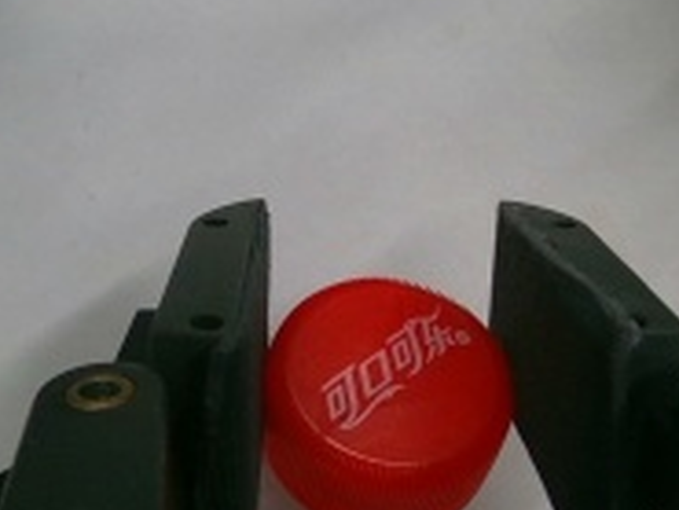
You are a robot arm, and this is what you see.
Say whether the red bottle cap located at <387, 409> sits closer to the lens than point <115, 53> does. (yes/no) yes
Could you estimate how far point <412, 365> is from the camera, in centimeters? approx. 9.0 cm
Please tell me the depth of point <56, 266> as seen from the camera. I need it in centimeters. approx. 12.0 cm
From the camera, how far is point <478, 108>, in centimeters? approx. 15.3 cm
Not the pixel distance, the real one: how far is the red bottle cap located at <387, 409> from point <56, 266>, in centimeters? approx. 6.0 cm
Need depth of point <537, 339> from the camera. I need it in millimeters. approx. 93 mm
